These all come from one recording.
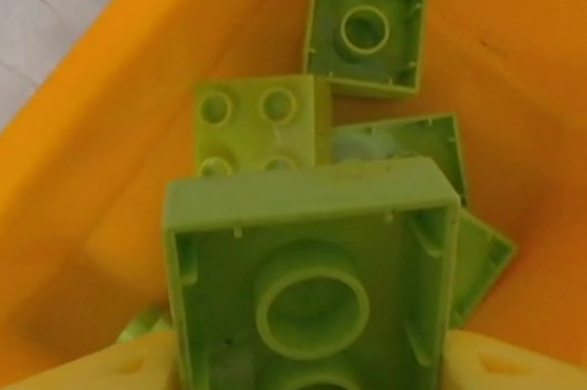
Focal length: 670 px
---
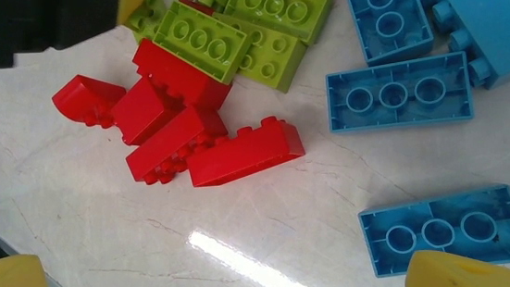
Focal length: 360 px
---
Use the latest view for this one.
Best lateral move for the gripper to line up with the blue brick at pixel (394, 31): right.
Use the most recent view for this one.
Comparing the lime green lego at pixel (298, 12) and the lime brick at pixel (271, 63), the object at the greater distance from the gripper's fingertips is the lime green lego.
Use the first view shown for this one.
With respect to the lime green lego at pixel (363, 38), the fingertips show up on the left side of the frame.
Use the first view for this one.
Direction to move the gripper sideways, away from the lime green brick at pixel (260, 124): right.
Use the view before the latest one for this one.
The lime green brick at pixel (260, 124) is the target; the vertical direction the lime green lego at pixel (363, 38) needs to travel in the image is down.
